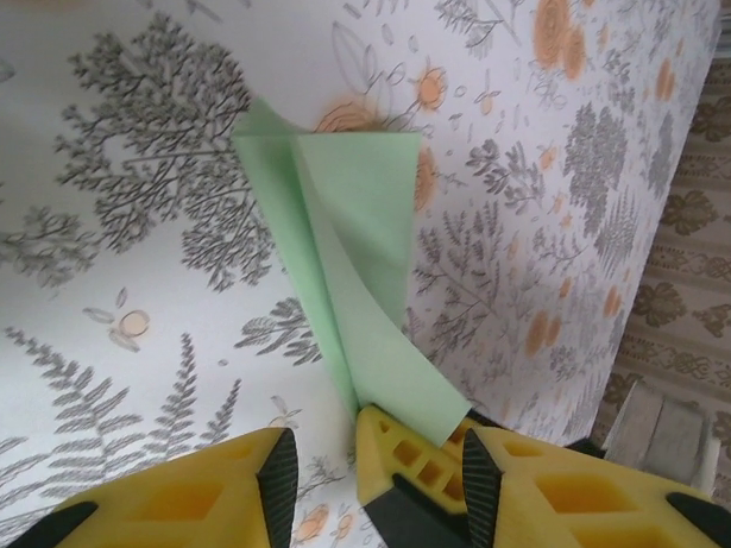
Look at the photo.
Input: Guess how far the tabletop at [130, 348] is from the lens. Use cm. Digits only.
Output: 12.7
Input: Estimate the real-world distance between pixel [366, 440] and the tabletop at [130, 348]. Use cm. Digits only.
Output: 10.6
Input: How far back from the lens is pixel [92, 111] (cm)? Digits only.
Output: 10.7
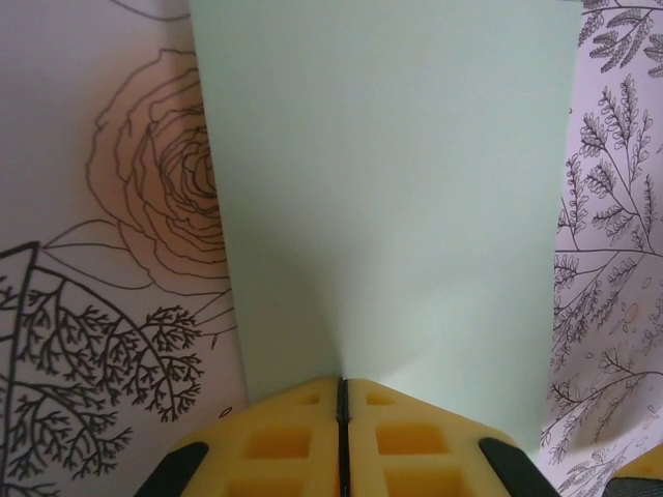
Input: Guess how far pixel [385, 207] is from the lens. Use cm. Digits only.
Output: 8.6
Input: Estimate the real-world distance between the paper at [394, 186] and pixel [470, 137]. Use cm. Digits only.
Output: 2.4
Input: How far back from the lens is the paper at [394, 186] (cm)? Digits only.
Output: 8.6
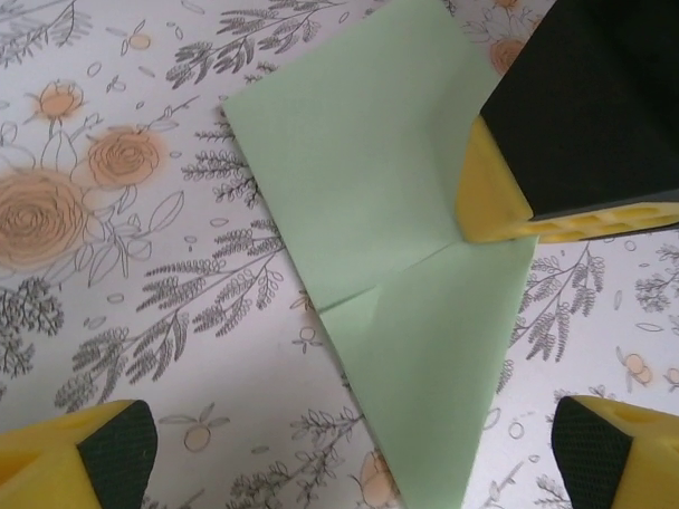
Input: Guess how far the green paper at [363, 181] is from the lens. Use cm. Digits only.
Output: 18.8
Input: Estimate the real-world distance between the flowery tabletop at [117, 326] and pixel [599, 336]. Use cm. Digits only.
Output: 20.0
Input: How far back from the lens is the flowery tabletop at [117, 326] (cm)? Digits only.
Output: 15.5
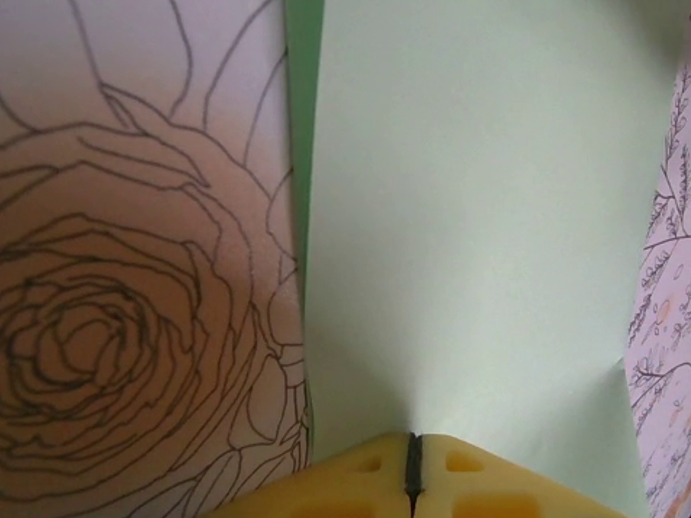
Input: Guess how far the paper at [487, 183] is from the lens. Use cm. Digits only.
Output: 8.3
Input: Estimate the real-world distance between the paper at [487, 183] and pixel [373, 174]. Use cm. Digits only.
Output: 2.3
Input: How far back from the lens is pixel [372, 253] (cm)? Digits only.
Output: 7.2
